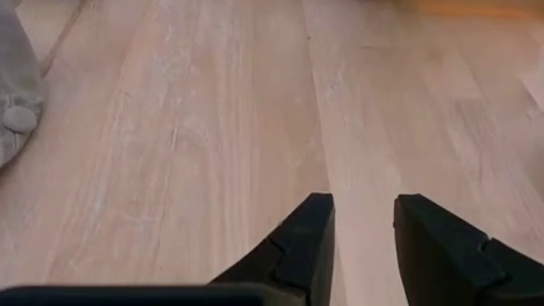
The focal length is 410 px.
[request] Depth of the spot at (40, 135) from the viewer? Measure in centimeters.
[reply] 26
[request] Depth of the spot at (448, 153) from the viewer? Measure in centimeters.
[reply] 27
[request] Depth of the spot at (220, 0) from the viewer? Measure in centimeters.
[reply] 38
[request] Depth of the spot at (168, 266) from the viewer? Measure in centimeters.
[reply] 21
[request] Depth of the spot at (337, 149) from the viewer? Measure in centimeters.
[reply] 27
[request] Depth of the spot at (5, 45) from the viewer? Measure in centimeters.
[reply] 26
